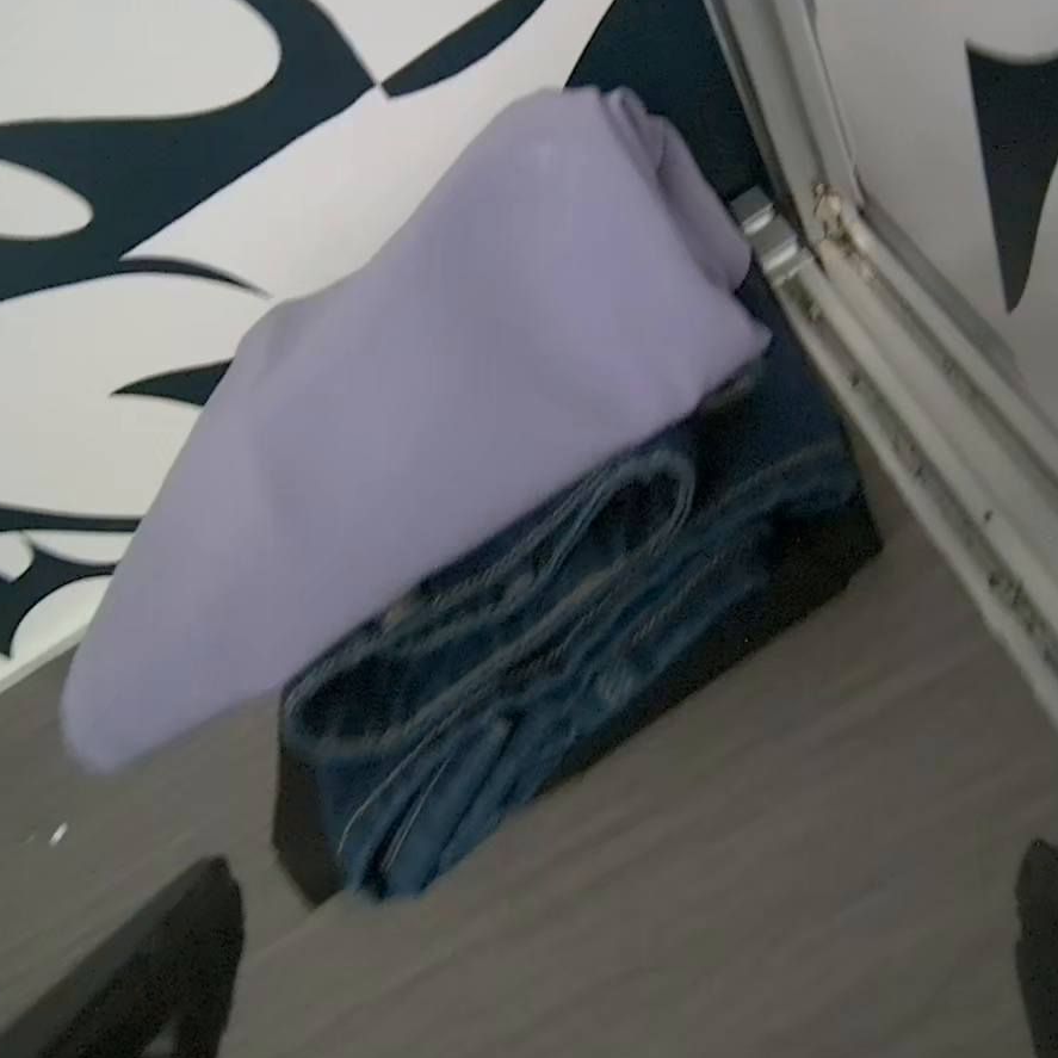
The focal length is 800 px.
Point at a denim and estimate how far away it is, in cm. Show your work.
Pixel: (437, 712)
Endpoints: (323, 817), (816, 383)
Apparent size = √((816 - 323)² + (817 - 383)²) = 657 px
Physical size ≈ 19.5 cm
Distance from the camera = focal length · physical size / apparent size = 800 · 19.5 / 657 = 23.7 cm
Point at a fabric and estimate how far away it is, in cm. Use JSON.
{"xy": [539, 325], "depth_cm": 24.2}
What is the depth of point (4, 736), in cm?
42.5
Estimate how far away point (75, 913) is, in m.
0.34
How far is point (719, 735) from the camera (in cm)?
25.4
